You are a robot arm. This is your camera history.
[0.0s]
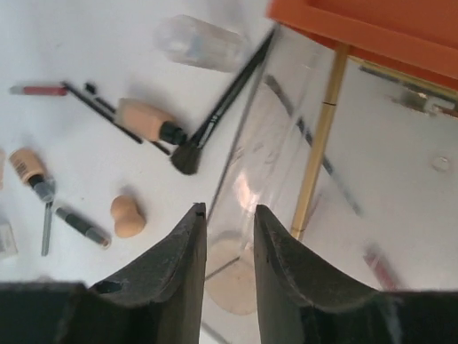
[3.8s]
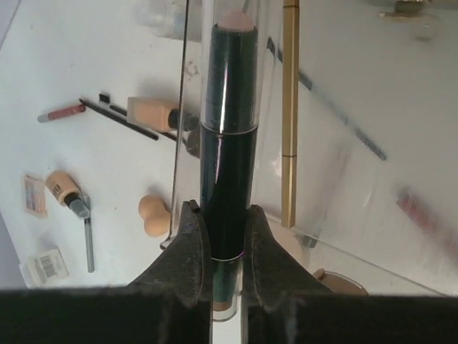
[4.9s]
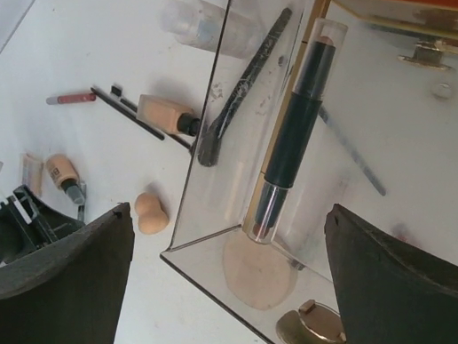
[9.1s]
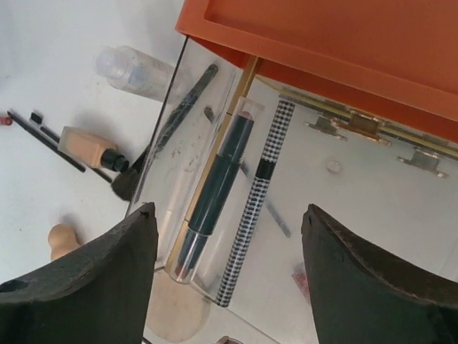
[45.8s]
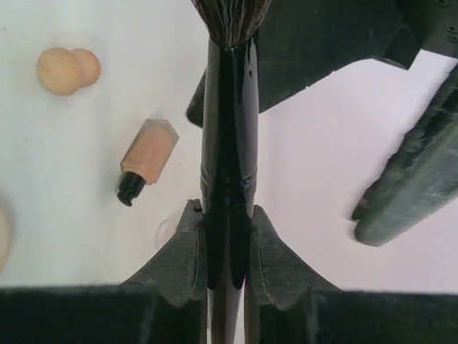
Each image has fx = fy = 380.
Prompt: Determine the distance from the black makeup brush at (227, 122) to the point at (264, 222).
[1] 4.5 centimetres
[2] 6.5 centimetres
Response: [1]

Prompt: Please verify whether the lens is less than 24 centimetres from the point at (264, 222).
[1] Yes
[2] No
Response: [1]

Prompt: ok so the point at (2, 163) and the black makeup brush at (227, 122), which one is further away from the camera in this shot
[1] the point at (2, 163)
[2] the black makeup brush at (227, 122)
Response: [1]

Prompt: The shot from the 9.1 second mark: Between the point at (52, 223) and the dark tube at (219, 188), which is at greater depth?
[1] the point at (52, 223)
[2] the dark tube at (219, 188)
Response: [1]

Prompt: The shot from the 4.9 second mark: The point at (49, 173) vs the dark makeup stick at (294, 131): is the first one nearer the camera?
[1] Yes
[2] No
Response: [2]

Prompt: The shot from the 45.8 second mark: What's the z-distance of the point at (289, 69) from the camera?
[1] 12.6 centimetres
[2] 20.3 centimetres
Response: [1]

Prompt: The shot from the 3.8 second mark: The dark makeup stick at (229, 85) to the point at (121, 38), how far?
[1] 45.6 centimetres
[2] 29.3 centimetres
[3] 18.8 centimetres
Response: [1]

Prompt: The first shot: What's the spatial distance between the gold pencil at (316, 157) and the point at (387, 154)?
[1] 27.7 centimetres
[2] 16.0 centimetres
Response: [2]

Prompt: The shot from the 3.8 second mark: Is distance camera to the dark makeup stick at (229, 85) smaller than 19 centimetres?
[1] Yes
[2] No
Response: [1]

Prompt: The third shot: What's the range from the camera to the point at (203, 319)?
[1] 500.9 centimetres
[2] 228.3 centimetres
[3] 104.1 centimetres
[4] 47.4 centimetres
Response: [4]

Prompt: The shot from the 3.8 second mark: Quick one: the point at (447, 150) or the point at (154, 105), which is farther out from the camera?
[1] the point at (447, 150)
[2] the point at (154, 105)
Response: [2]

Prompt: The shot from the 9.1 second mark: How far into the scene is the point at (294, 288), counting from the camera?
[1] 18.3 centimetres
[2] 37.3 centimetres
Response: [2]

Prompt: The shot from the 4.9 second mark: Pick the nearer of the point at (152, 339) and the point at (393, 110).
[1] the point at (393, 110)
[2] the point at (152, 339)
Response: [1]

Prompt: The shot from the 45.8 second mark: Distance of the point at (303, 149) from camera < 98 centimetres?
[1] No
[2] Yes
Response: [2]

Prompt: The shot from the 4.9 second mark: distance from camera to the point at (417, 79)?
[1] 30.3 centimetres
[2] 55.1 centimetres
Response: [1]

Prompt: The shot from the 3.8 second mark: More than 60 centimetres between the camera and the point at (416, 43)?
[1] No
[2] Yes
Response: [1]

